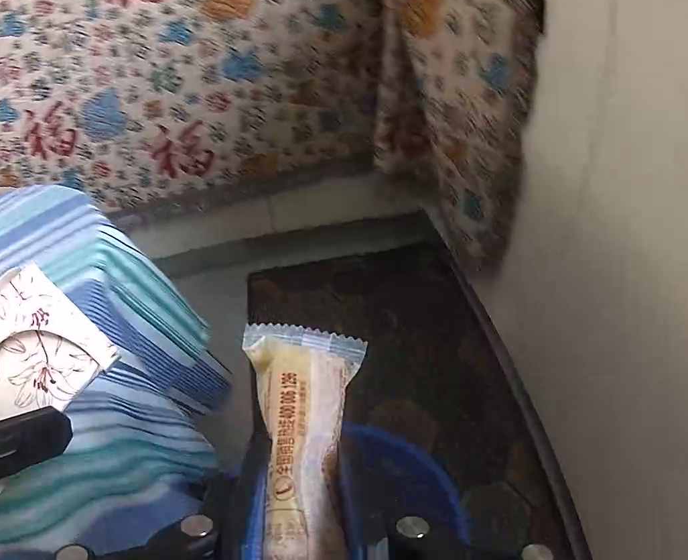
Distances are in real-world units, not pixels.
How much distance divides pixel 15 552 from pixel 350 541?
0.244 metres

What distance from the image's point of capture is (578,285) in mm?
448

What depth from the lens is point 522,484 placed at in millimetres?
578

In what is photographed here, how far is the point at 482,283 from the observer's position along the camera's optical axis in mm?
720

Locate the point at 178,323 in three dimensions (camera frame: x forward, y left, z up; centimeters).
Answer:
(44.2, 18.8, -4.7)

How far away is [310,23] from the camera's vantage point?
619mm

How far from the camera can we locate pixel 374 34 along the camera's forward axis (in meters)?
0.657

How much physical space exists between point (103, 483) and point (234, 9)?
2.293ft

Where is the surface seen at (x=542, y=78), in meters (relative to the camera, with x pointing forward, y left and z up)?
(0.422, -0.247, 0.253)

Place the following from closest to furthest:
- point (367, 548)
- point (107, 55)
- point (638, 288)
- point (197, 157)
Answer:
point (367, 548)
point (638, 288)
point (107, 55)
point (197, 157)

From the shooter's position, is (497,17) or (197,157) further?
(197,157)

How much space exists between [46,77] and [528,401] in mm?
1043

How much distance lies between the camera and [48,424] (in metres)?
0.102

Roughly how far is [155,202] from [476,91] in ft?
2.078

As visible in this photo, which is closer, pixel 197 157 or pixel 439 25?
pixel 439 25

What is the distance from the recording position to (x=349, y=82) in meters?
0.712

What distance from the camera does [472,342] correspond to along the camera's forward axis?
0.805 metres

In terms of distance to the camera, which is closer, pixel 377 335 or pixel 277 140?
pixel 277 140

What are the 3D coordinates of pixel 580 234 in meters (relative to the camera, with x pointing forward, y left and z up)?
(0.430, -0.280, 0.062)

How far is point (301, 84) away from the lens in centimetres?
69.5

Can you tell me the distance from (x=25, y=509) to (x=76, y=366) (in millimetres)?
151

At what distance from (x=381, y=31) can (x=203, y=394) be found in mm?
678

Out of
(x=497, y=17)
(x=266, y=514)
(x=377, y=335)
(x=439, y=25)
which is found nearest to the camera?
(x=266, y=514)
